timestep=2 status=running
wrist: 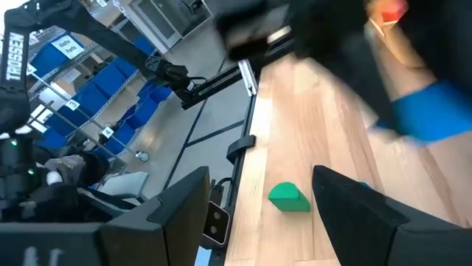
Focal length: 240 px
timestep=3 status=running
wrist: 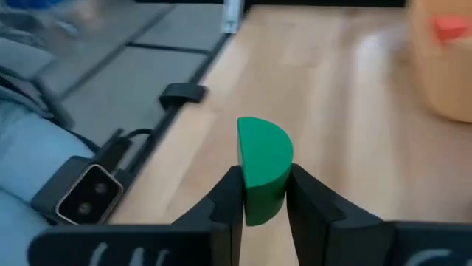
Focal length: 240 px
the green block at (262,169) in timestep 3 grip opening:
17mm
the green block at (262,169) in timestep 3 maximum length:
41mm
